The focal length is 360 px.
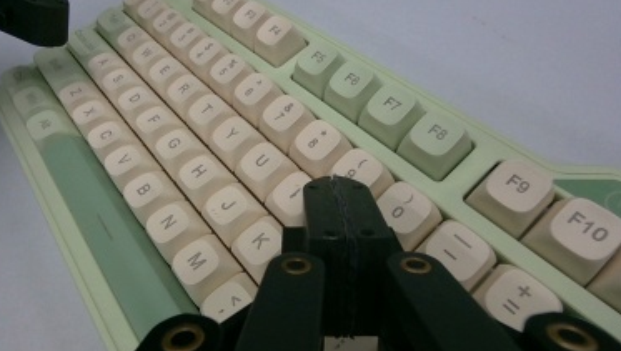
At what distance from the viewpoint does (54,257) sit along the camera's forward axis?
152mm

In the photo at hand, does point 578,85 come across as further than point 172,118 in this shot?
Yes

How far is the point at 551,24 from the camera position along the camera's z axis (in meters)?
0.195

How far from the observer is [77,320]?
0.444 ft

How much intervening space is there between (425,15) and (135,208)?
0.187 metres

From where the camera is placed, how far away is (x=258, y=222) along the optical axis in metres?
0.116

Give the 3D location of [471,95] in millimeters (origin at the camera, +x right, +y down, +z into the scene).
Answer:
(76, -38, 174)

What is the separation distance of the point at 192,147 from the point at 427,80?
11.9 centimetres

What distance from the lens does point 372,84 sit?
13.3 cm

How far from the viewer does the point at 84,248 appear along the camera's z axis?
126 mm

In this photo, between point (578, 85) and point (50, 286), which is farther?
point (578, 85)

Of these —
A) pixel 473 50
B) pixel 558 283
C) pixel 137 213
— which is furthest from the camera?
pixel 473 50

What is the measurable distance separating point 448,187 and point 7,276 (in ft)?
0.597

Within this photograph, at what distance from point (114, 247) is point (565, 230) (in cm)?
13.6

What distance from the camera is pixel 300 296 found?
0.199 feet

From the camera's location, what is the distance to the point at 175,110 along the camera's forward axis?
0.512ft

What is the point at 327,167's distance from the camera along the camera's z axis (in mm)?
123

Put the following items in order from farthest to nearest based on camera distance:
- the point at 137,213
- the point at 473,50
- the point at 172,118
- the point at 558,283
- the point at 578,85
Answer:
the point at 473,50, the point at 578,85, the point at 172,118, the point at 137,213, the point at 558,283

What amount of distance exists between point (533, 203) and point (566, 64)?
0.117 m

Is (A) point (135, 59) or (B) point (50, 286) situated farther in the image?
(A) point (135, 59)

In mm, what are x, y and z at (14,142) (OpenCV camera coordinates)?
(-141, -16, 166)

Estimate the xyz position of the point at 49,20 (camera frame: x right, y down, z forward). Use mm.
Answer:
(-110, -65, 149)

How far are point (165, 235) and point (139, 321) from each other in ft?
0.090
